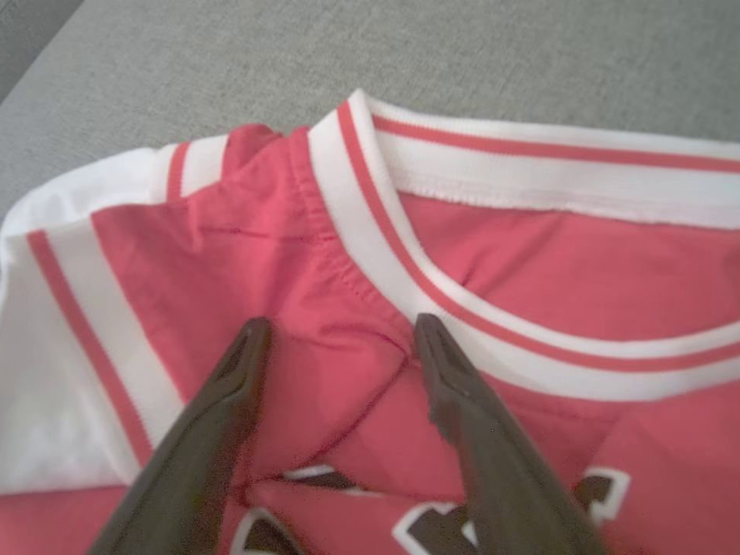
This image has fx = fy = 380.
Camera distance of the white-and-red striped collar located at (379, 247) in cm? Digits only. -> 10.3
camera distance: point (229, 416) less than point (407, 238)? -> yes
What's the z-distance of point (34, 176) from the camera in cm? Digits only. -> 15.4
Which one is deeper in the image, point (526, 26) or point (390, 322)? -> point (526, 26)
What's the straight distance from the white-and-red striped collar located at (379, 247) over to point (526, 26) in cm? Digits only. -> 10.3
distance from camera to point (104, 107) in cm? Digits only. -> 15.9
